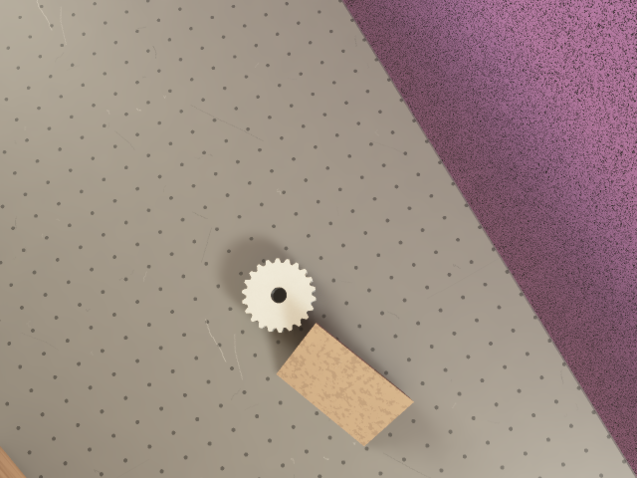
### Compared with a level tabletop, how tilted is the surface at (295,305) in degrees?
Approx. 0 degrees.

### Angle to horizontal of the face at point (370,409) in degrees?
Approx. 41 degrees.

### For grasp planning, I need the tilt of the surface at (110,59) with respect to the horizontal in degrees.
Approx. 0 degrees.

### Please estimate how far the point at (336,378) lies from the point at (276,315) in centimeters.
Approx. 6.2 cm.

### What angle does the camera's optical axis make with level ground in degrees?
Approx. 82 degrees.

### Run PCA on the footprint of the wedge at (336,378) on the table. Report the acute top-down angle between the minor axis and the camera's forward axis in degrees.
Approx. 38 degrees.

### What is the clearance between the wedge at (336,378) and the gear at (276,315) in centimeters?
Approx. 0.7 cm.

